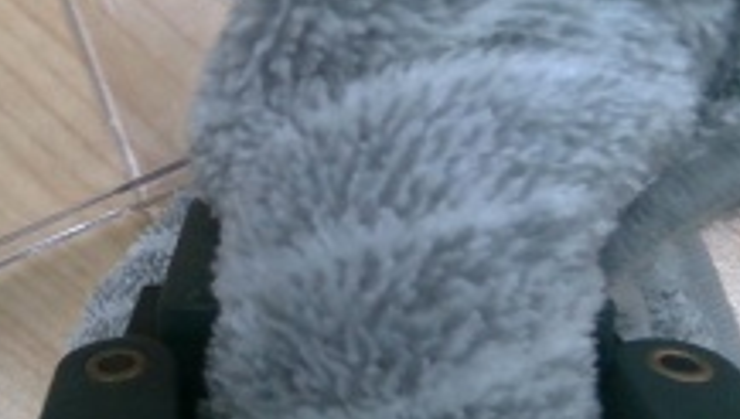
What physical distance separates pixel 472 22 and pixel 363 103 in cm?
1.3

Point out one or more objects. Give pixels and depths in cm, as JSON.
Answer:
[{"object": "fluffy grey cloth", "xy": [451, 216], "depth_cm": 6.9}]

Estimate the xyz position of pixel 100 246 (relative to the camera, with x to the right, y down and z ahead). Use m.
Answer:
(-0.047, 0.007, 0.125)

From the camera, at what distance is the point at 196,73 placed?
0.13 m

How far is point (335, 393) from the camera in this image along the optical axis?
6.8 centimetres

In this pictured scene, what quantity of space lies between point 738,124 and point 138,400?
0.226 feet

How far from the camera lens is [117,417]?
0.06 m

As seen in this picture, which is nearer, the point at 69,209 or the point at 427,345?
the point at 427,345

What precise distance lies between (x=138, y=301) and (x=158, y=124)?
0.05 meters

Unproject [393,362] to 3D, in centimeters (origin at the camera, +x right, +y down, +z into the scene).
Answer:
(0.2, 1.4, 6.7)

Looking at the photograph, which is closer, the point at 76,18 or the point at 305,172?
the point at 305,172

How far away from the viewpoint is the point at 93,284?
12.3cm

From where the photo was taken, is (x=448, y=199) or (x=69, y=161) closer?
(x=448, y=199)

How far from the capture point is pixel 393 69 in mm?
73

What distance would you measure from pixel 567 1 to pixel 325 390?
44 millimetres

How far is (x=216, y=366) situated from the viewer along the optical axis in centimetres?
7.3

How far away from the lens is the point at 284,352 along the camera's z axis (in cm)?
7.0

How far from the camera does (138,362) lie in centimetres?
7.2
